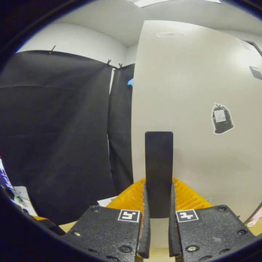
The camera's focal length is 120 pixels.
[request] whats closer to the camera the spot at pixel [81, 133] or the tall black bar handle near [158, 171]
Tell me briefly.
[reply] Closer: the tall black bar handle near [158, 171]
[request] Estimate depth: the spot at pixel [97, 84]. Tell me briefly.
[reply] Around 100.3cm.
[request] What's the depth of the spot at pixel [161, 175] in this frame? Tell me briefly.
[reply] Roughly 12.4cm.
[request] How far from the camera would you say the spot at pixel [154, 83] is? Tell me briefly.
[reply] Close to 16.1cm.
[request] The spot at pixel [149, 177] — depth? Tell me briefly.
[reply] Approximately 12.9cm.
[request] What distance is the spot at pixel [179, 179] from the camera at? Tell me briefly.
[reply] About 14.2cm from the camera.
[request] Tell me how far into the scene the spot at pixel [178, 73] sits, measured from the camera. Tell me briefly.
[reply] Depth: 14.4cm.
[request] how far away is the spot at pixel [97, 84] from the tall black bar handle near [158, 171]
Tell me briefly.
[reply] Roughly 109.7cm in a straight line.
